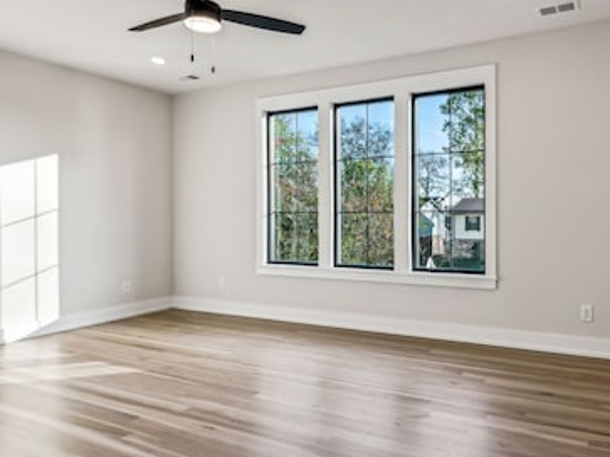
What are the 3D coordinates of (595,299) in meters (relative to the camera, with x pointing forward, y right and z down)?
(3.83, 2.38, 0.59)

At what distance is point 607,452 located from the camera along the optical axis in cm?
226

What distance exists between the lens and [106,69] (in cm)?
574

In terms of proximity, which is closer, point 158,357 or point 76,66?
point 158,357

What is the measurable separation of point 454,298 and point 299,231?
2006 millimetres

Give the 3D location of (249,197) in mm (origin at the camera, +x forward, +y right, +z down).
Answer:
(6090, -611, -366)

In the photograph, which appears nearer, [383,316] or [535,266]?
[535,266]

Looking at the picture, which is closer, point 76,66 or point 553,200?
point 553,200

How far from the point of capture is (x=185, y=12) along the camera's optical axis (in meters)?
3.24

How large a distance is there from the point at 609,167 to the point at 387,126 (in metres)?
2.16

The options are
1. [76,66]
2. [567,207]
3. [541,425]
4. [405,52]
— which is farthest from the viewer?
[76,66]

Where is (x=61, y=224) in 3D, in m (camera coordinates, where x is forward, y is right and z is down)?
(5.67, -2.47, -0.05)

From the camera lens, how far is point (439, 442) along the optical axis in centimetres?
251

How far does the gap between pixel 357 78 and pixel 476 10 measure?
5.51ft

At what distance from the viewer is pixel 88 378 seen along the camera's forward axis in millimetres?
3940

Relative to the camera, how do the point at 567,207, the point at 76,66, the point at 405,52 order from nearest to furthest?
the point at 567,207, the point at 405,52, the point at 76,66

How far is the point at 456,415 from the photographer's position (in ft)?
9.31

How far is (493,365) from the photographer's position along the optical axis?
3.74 meters

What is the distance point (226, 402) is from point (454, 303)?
7.56 feet

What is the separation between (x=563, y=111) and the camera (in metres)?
3.96

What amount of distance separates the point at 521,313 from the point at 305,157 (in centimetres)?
291

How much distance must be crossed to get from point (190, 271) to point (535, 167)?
436cm

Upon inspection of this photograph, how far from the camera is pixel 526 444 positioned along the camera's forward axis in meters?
2.41
